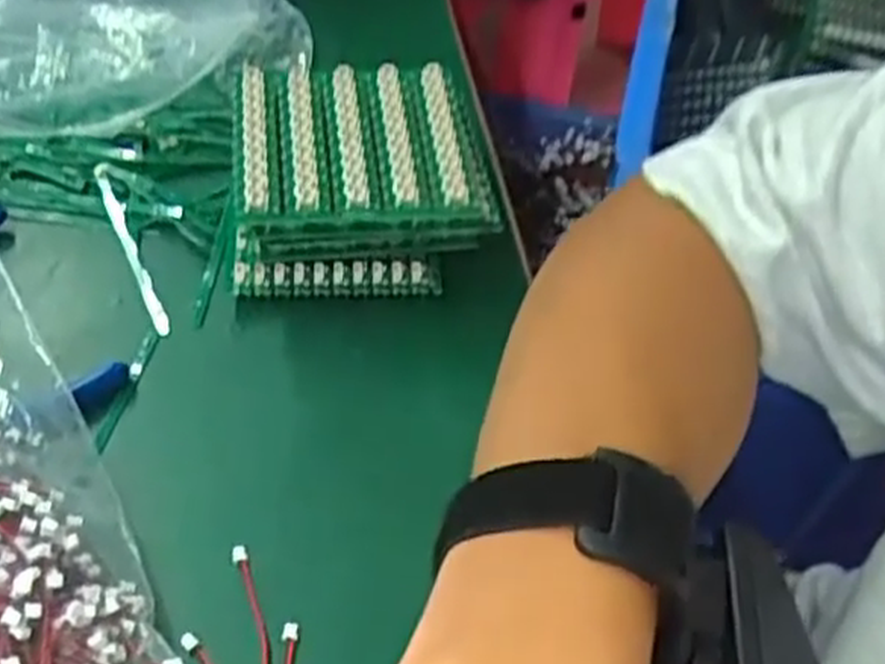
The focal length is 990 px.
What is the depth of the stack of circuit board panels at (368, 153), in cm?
39.2
